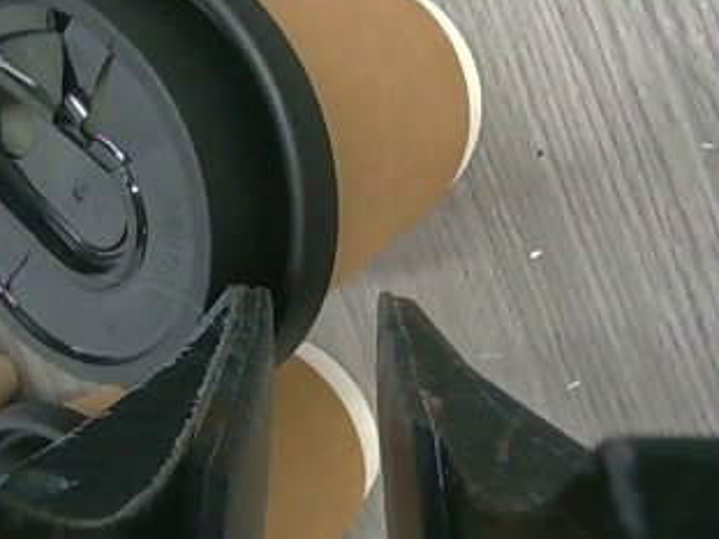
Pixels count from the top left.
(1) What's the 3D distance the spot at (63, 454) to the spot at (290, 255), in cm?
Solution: 7 cm.
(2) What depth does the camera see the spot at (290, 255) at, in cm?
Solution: 15 cm.
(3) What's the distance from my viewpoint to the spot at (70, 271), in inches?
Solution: 6 in.
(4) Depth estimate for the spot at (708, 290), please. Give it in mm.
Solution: 206 mm.
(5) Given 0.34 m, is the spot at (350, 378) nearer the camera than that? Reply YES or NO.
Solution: YES.
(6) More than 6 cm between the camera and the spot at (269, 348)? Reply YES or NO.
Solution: YES.
